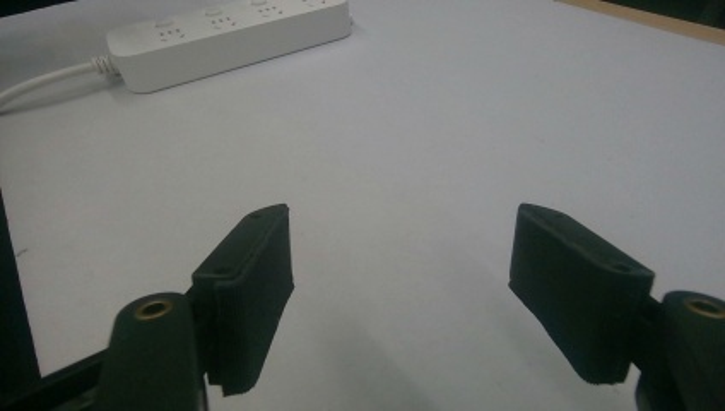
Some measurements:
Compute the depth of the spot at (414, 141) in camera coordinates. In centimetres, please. 23.7
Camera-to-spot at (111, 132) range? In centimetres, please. 25.5
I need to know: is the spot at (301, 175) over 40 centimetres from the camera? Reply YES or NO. NO
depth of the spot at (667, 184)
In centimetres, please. 20.3
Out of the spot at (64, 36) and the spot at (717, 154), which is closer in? spot at (717, 154)
